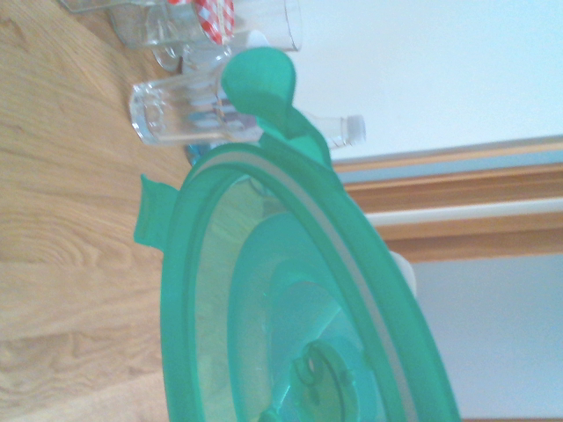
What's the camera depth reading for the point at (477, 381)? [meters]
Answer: 2.04 m
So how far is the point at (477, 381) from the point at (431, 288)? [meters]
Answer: 0.38 m
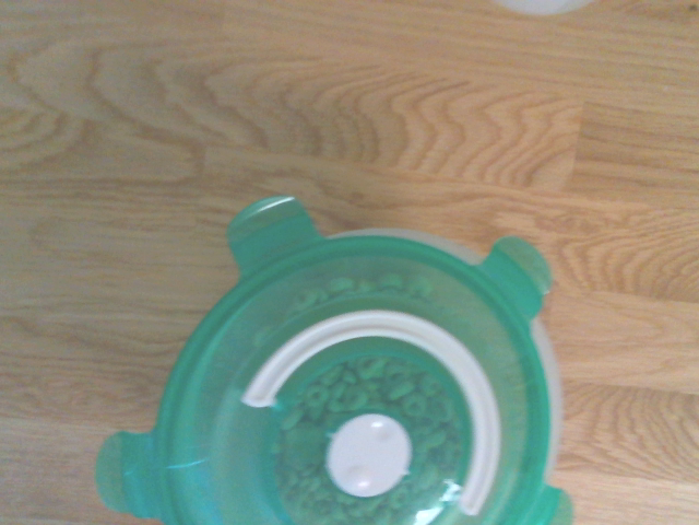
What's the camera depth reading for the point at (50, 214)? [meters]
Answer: 0.33 m
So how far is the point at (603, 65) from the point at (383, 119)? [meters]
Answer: 0.12 m
